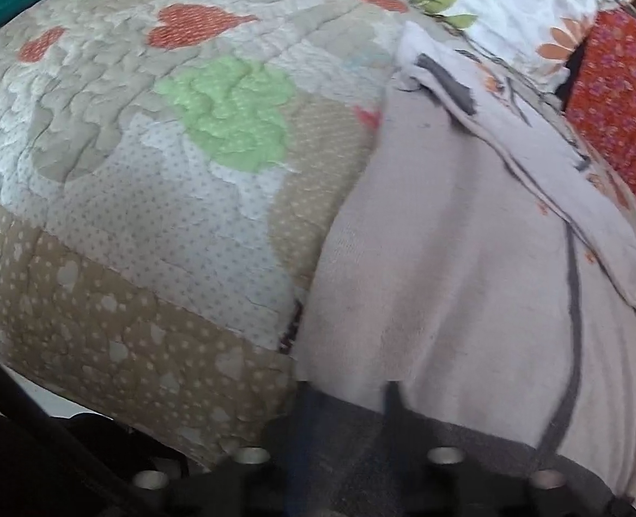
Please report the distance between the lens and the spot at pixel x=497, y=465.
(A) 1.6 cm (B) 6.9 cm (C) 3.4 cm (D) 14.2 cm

D

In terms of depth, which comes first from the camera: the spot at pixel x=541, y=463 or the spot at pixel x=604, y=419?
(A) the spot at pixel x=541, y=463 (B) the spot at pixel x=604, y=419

A

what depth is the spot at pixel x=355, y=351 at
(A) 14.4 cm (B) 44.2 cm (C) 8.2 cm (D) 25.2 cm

A

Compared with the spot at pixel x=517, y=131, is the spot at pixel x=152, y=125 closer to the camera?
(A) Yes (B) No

A

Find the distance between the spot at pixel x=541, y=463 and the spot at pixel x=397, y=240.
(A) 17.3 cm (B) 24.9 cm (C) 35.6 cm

A

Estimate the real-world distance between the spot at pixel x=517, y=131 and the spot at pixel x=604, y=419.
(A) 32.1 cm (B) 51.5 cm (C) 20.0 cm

A

